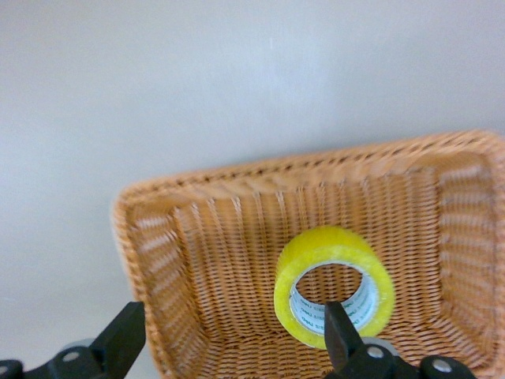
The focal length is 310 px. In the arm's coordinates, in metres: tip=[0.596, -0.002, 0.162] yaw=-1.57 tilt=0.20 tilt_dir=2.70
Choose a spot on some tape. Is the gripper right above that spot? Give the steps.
Tape: pixel (334, 246)
Where the gripper would land: (258, 211)
Error right in the picture ≈ 0.070 m
Error up in the picture ≈ -0.014 m
Picture right, in the arm's axes = (cos(yaw), sin(yaw)) = (cos(-1.57), sin(-1.57)) = (0.001, -1.000)
Picture up, in the arm's axes = (-sin(yaw), cos(yaw)) = (1.000, 0.001)
Move = error right · picture right + error up · picture up = 0.070 · (0.001, -1.000) + (-0.014) · (1.000, 0.001) = (-0.014, -0.070) m
Target = tip + move = (0.596, -0.002) + (-0.014, -0.070) = (0.582, -0.072) m
Length of the move = √((-0.014)² + (-0.070)²) = 0.071 m
Lined up (within 0.02 m)? 0.071 ≥ 0.02, so no
